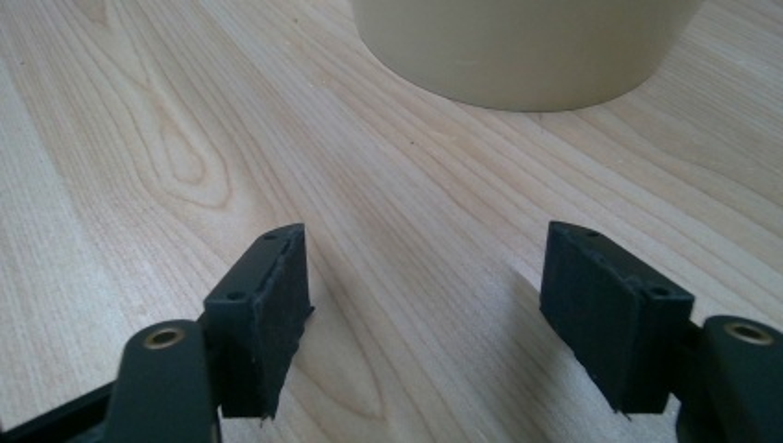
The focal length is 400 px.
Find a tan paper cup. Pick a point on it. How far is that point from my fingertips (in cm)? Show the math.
Where the fingertips would meet: pixel (422, 244), depth ≈ 11.2 cm
Tan paper cup: pixel (505, 54), depth ≈ 12.5 cm
Ahead = object depth − fingertip depth = 12.5 − 11.2 = 1.3 cm
Right of the fingertips ≈ 2.7 cm
Down from the fingertips ≈ -5.9 cm
Distance = √(ahead² + right² + down²) = √(1.3² + 2.7² + (-5.9)²) = 6.6 cm
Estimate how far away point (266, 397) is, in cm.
6.2
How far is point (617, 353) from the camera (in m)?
0.066
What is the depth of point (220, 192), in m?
0.125
